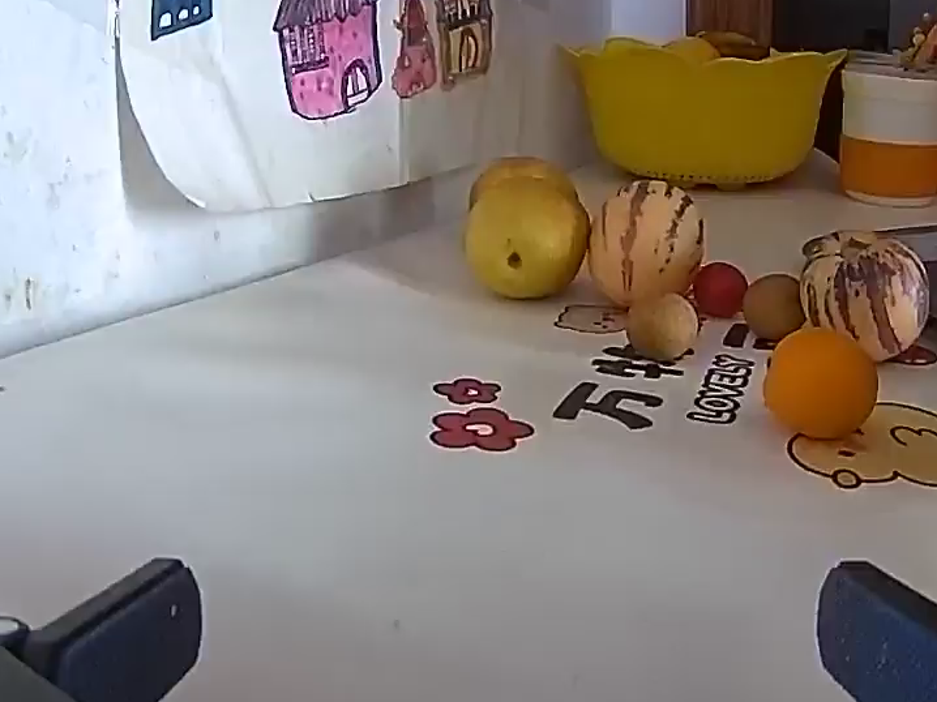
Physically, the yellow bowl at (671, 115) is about one hundred sixty-five millimetres in length.
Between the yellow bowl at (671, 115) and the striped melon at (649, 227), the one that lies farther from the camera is the yellow bowl.
